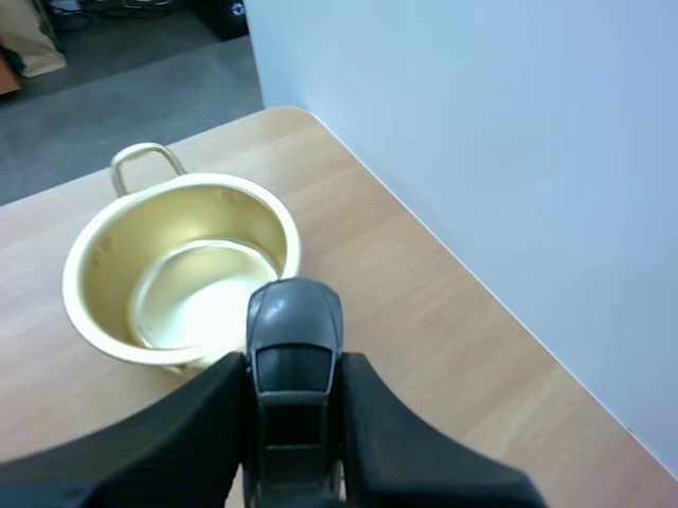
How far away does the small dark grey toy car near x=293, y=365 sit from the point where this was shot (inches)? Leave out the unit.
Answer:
4.0
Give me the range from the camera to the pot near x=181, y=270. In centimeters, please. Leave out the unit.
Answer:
35.8
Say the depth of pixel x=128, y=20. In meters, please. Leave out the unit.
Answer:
2.099
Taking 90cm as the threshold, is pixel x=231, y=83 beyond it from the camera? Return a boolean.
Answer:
true
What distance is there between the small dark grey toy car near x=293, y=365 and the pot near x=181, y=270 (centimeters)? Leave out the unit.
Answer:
28.8
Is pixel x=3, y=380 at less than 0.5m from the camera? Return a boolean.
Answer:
true
